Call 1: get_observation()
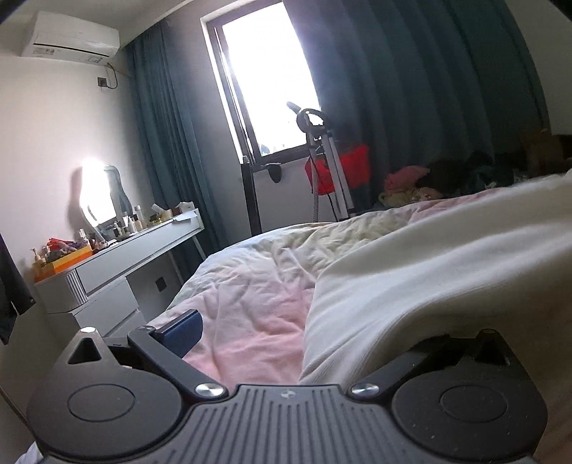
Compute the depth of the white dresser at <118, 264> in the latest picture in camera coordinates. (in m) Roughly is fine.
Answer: Its depth is about 1.1 meters.
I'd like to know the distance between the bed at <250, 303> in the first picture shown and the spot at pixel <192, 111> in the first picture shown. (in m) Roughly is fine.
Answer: 1.9 meters
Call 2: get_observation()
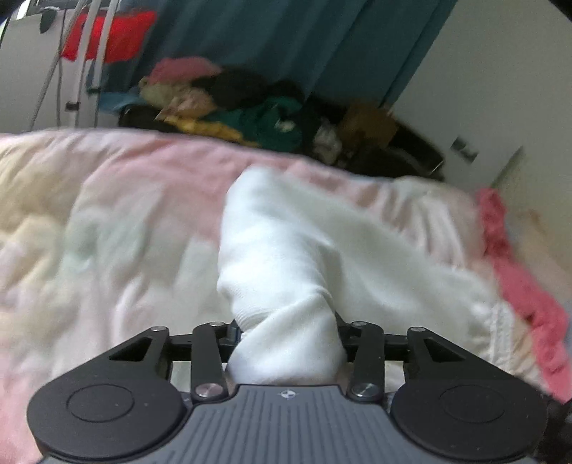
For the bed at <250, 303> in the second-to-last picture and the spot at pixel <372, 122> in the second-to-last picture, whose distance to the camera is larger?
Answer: That would be the spot at pixel <372, 122> in the second-to-last picture.
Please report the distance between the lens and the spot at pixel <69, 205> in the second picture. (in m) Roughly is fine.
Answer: Roughly 0.2 meters.
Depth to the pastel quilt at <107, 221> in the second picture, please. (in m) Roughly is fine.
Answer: 0.2 meters, roughly.
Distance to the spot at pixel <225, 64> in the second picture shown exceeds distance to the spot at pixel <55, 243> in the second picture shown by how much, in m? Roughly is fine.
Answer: Around 0.9 meters, I think.
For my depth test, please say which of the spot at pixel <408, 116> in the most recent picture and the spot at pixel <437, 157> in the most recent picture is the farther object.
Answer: That's the spot at pixel <408, 116> in the most recent picture.
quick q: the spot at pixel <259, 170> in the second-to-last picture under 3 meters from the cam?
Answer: Yes.
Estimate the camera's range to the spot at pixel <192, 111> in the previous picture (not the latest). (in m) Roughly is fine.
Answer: Looks like 1.8 meters.
